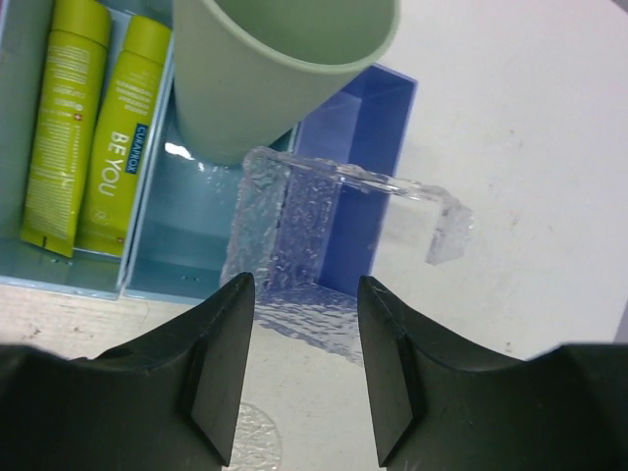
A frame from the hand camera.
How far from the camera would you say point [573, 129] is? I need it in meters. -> 0.407
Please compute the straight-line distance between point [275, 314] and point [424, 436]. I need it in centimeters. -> 17.2
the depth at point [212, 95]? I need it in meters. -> 0.168
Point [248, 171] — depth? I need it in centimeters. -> 19.0
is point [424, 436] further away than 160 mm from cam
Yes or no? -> no
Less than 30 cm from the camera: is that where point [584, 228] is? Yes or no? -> no
